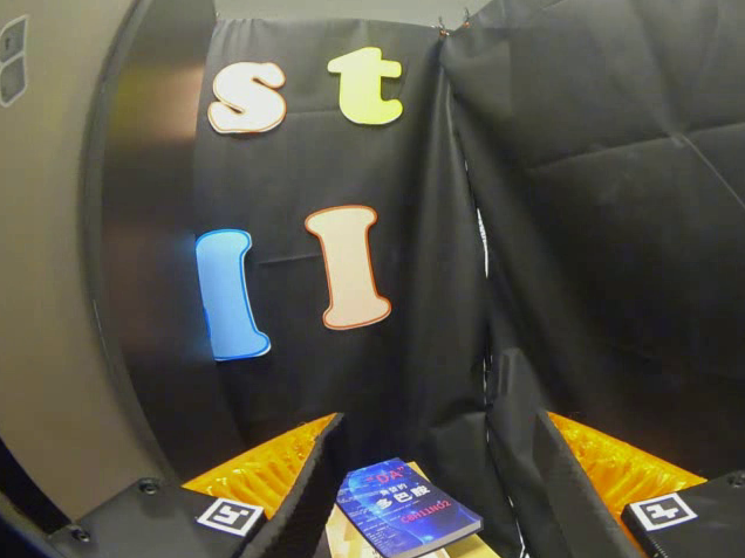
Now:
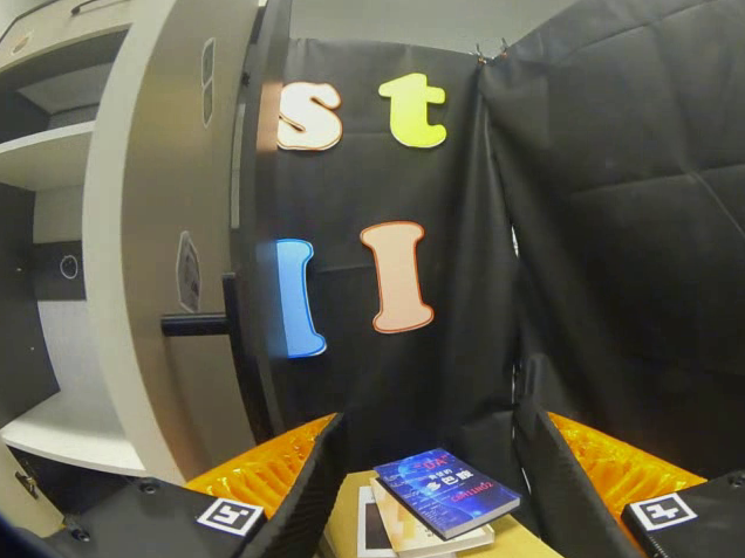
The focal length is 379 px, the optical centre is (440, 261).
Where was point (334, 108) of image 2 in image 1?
[277, 87]
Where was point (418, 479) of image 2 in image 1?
[368, 494]
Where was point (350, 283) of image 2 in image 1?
[295, 275]
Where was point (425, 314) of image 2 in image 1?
[381, 307]
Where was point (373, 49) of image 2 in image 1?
[323, 26]
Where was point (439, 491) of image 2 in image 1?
[390, 510]
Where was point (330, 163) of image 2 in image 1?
[272, 145]
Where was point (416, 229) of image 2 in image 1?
[368, 214]
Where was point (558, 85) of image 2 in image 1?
[520, 48]
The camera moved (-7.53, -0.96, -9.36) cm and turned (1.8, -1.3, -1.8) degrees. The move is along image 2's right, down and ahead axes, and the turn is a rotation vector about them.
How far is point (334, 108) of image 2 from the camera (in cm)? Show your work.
In image 1: (277, 87)
Lens distortion: too large to triangulate
Estimated depth ≈ 83.4 cm
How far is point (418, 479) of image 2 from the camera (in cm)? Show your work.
In image 1: (368, 494)
Lens distortion: too large to triangulate
Estimated depth ≈ 56.8 cm
